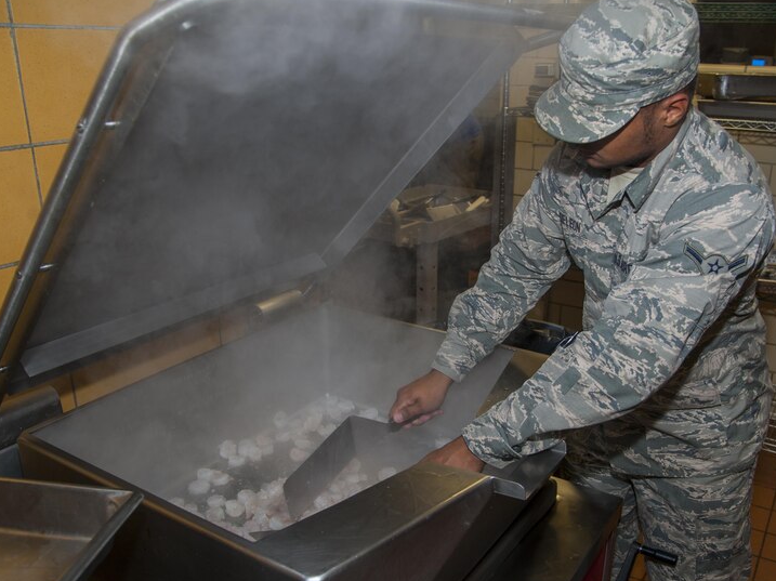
**What's the distance from my viewpoint to the metal scoop? Reply in plain English.**
Looks like 5.3 ft.

**What's the distance from my viewpoint to the camouflage trousers? Reply in plain English.**
Looks like 5.7 ft.

**What's the distance from my viewpoint to the stainless steel tray near <766, 110>? Reply in plain English.**
Looks like 8.4 ft.

**What's the distance from my viewpoint to the camouflage cap? Reply in plain English.**
Looks like 4.3 ft.

**What's the distance from my viewpoint to the surface at <132, 96>? Reply in plain English.**
Looks like 3.3 ft.

